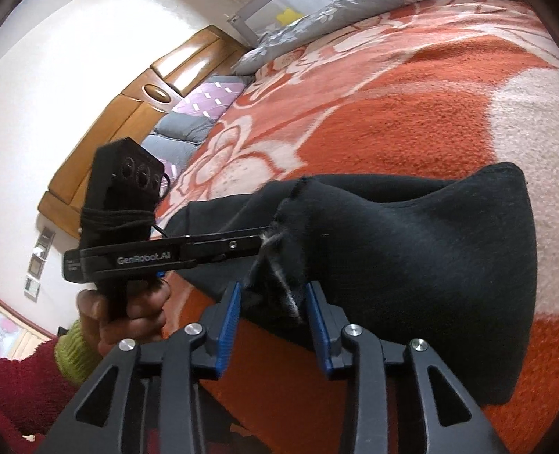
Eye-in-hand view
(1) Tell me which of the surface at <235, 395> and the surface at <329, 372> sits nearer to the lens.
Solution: the surface at <329, 372>
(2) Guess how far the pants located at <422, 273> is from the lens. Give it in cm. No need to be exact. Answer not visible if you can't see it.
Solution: 10 centimeters
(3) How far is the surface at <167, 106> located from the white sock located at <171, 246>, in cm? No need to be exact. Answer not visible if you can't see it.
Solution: not visible
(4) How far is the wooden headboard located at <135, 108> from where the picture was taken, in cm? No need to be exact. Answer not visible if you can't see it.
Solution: 92 centimeters
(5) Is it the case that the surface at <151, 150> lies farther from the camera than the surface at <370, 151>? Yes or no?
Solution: yes
